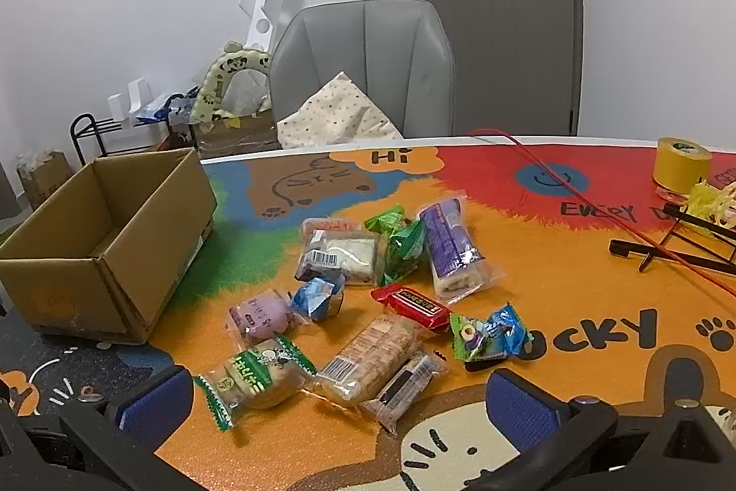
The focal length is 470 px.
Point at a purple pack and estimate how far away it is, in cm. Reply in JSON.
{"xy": [259, 316], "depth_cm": 37.4}
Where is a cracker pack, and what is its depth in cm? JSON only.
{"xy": [372, 354], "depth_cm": 32.3}
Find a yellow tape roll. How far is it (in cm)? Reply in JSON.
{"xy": [682, 163], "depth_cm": 45.0}
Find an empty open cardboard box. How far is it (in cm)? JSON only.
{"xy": [110, 254], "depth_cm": 34.2}
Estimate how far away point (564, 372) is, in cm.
31.0
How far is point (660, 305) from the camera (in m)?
0.340
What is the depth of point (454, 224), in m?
0.417
